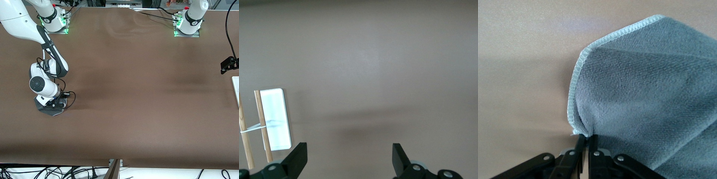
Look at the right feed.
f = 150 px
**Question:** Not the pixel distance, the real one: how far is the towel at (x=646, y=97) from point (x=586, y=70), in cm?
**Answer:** Best guess: 6.1 cm.

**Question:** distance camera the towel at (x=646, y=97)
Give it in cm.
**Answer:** Depth: 13.6 cm.

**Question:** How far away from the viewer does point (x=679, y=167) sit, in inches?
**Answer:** About 5.7 in from the camera.

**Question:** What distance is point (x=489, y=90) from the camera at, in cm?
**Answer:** Estimated at 14.3 cm.

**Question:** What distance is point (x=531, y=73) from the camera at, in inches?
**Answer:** The camera is 5.5 in from point (x=531, y=73).

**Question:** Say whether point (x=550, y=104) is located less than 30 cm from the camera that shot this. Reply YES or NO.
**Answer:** YES.

